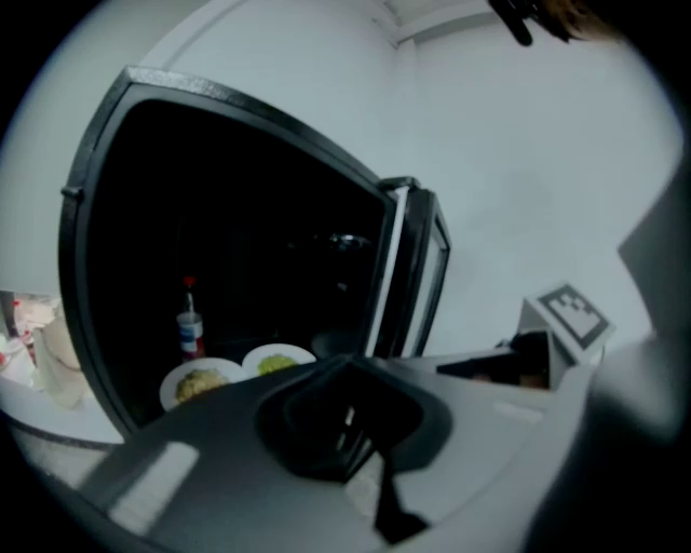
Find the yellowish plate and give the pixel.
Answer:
[199, 383]

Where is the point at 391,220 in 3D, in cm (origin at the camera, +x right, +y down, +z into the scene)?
(6.9, -8.7, 24.7)

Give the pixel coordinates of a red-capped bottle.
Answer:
[190,331]

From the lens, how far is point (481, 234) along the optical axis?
0.450 metres

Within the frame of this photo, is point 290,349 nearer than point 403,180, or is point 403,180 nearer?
point 403,180

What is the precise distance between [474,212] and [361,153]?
0.503m

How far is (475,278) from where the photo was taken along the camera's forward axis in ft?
1.522

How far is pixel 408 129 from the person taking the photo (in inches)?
23.20

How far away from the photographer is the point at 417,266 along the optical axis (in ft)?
0.738

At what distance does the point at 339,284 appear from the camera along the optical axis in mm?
296

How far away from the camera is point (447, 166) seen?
0.505 metres

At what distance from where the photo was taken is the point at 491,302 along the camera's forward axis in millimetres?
427

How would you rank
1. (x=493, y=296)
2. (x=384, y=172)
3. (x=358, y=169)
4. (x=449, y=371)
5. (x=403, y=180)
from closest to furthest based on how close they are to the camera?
1. (x=449, y=371)
2. (x=358, y=169)
3. (x=403, y=180)
4. (x=493, y=296)
5. (x=384, y=172)

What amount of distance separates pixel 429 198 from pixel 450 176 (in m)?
0.475

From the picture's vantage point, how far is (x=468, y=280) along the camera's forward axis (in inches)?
18.89

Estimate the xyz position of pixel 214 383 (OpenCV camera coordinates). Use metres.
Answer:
(-0.216, 0.176, 0.190)

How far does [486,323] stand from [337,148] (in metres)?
0.625

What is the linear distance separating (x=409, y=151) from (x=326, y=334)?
79.3 cm

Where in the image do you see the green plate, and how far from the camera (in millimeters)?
(278, 360), 299 millimeters

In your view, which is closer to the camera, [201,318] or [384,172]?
[201,318]
